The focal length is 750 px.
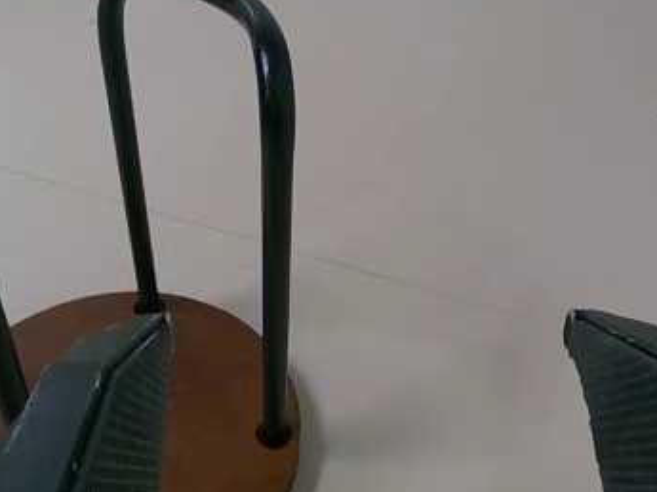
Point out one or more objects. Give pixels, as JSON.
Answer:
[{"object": "wire cup holder", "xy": [212, 481]}]

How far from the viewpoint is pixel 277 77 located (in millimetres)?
133

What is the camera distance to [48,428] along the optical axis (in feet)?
0.225

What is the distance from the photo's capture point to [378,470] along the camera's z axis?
209 millimetres

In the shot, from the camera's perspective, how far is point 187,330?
0.771ft

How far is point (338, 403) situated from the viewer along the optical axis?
227 mm

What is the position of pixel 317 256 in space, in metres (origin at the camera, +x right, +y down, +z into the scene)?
(-0.005, 0.004, 0.281)

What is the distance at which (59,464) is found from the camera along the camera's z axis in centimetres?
6.4

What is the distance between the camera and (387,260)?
28.3 cm

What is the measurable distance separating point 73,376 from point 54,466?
0.013 meters

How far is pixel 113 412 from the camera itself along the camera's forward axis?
0.240 ft

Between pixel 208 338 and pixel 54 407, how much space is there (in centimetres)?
16.2

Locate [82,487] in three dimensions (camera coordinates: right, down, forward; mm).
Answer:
(-21, 21, 64)
